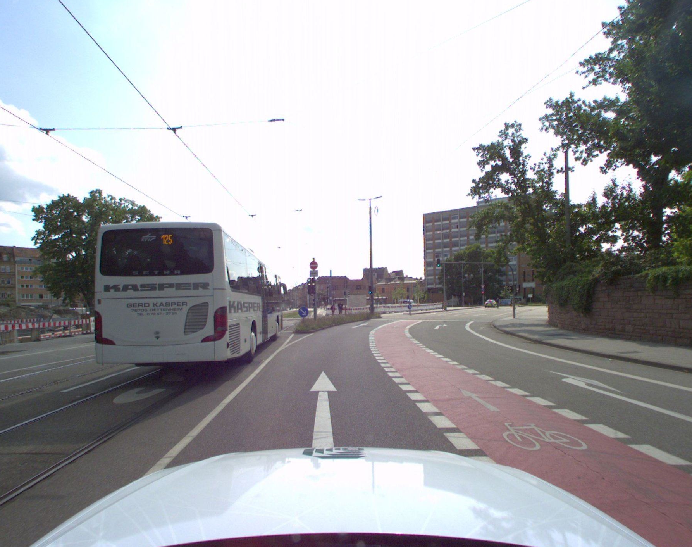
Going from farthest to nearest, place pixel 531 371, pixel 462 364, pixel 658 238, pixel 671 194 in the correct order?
pixel 658 238 → pixel 671 194 → pixel 462 364 → pixel 531 371

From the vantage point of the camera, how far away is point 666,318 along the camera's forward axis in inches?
514

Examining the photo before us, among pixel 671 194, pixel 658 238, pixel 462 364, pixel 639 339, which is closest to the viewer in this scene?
pixel 462 364

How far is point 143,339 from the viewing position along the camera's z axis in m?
6.87

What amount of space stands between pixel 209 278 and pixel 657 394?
26.7 feet

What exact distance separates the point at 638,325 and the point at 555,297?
7477mm

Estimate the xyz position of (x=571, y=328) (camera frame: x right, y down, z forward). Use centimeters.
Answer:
(1141, 284, 1960)

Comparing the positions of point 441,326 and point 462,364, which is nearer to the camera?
point 462,364

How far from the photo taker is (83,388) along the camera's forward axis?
268 inches

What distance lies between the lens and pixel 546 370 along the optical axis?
8.90m

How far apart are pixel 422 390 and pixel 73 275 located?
6617cm

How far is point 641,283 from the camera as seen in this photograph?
14.2 metres

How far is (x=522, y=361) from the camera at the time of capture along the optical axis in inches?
403

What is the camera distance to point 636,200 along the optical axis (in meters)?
27.0

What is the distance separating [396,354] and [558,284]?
14.0 metres

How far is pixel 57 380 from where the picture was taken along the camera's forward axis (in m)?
7.58

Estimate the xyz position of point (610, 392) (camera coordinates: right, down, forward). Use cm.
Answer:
(455, 205, 660)

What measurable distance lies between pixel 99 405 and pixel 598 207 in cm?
3210

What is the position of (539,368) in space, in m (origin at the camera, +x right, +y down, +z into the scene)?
(4.62, 2.29, 9.13)

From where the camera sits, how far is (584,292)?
17302 mm

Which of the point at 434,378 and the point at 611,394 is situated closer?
the point at 611,394

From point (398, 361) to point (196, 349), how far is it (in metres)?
5.49

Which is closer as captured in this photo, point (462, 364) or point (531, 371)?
point (531, 371)
